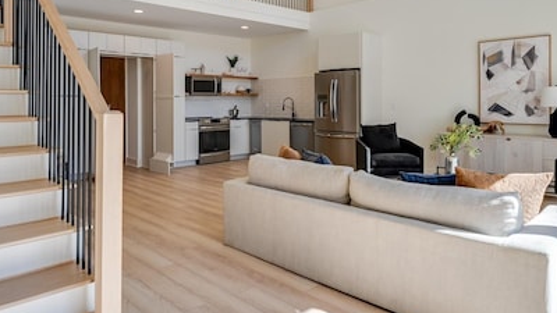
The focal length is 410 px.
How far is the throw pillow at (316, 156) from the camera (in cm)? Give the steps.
Edge pixels: (299, 153), (331, 161)
True size ~ 26.4 cm
Size in pixels = sqrt((331 - 299)**2 + (161 - 153)**2) = 33 px
Depth = focal length * true size / size in pixels = 410 * 26.4 / 33 = 328.0 cm
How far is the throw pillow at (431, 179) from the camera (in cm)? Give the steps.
Edge pixels: (399, 177), (455, 179)
True size ~ 35.7 cm
Size in pixels = sqrt((455 - 399)**2 + (179 - 177)**2) = 56 px
Depth = focal length * true size / size in pixels = 410 * 35.7 / 56 = 261.4 cm
